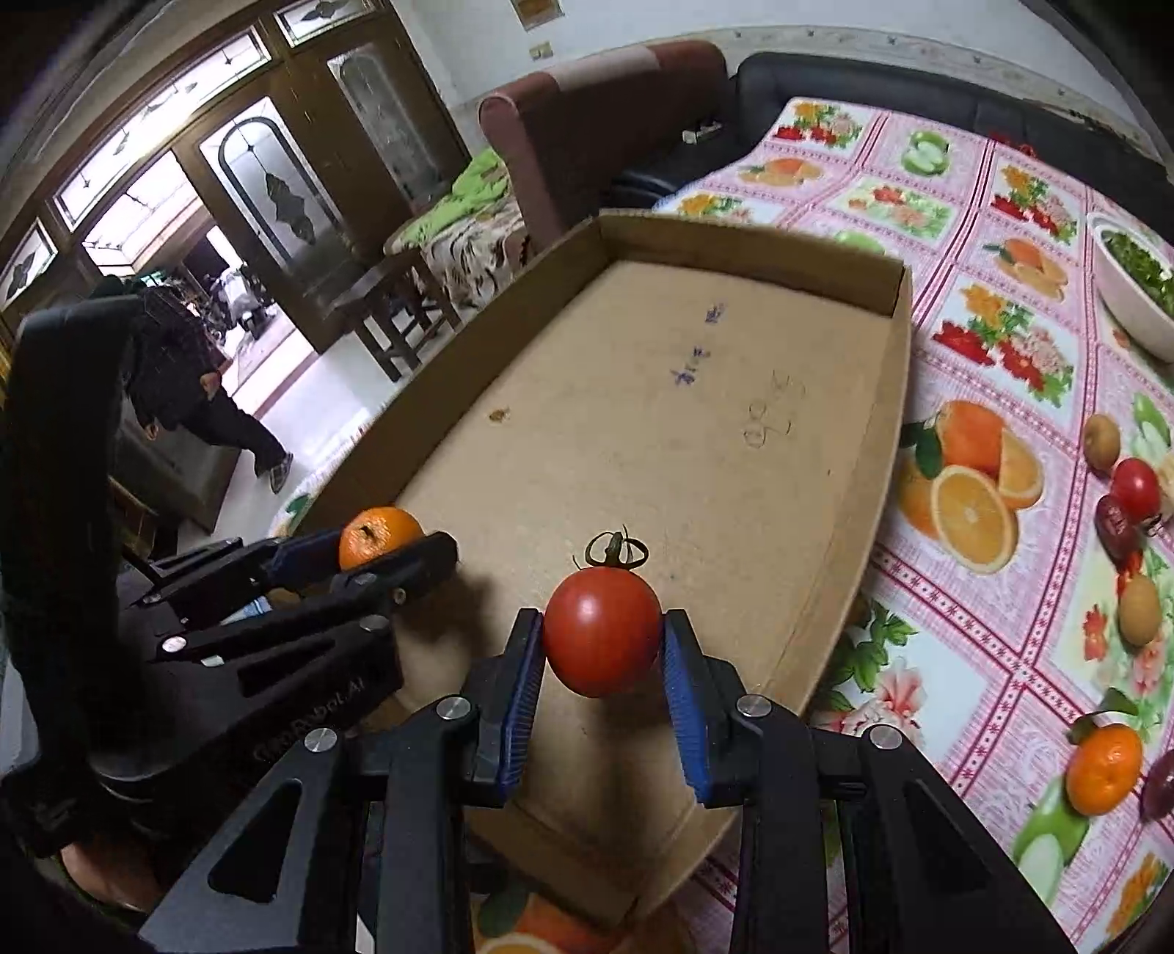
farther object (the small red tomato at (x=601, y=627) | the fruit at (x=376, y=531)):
the fruit
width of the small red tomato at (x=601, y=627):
2.9 cm
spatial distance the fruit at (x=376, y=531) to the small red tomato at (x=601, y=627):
9.6 cm
